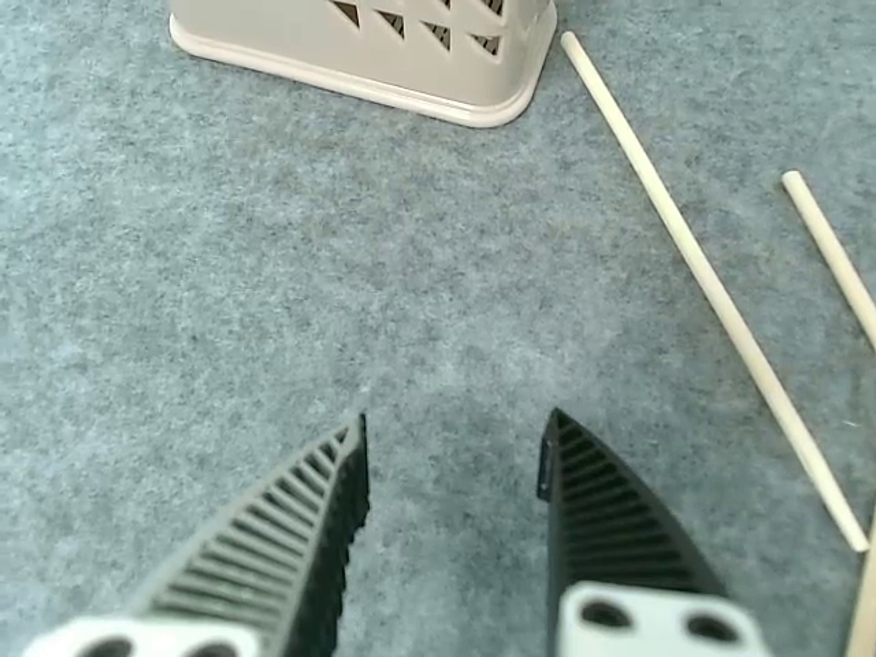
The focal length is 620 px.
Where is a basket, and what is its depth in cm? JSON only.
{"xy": [370, 60], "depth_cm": 22.3}
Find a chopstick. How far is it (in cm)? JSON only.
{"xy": [713, 288], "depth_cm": 20.0}
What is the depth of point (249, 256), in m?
0.212
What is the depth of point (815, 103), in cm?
22.9
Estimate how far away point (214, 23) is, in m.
0.233
